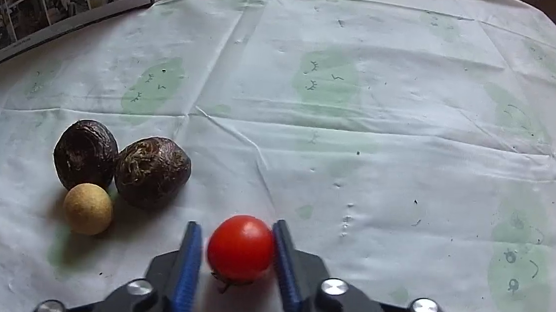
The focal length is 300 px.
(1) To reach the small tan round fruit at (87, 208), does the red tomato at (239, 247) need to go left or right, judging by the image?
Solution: left
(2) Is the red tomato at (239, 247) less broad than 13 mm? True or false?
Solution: false
